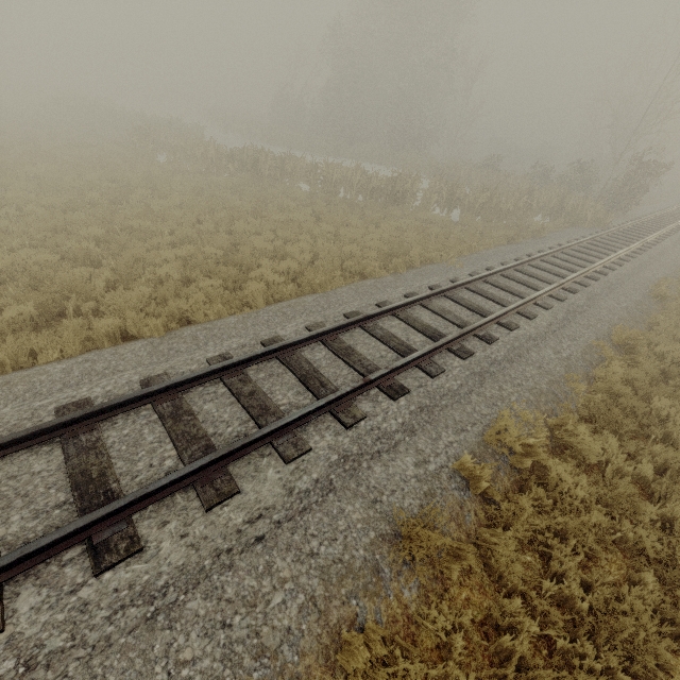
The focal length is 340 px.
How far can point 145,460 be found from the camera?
13.7 ft

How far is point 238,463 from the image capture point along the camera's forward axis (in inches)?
169

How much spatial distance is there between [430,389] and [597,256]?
12.8m

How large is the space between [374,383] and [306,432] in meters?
1.53

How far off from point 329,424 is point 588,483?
13.4ft

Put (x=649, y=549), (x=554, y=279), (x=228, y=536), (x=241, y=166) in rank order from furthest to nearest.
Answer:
(x=241, y=166), (x=554, y=279), (x=649, y=549), (x=228, y=536)

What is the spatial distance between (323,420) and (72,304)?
6293 millimetres

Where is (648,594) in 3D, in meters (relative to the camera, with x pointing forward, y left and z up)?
(3.88, -3.52, -2.90)

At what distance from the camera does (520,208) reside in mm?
19641

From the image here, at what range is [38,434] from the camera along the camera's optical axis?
414cm

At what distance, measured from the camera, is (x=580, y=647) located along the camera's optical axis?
11.5 feet

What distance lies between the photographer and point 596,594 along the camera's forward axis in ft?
12.3

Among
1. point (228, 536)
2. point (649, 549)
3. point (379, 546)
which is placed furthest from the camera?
point (649, 549)

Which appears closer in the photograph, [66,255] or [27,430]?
[27,430]

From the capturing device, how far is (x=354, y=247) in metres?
11.5

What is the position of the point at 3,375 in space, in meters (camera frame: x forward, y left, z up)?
(5.41, 5.35, -0.57)

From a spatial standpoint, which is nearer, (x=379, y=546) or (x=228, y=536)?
(x=228, y=536)

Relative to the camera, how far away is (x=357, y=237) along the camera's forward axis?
1300 cm

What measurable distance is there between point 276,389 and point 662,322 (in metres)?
11.4

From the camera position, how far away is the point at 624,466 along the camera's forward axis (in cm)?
552

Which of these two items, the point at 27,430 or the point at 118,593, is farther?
the point at 27,430

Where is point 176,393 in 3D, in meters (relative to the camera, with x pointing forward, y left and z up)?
(5.05, 2.42, -0.80)
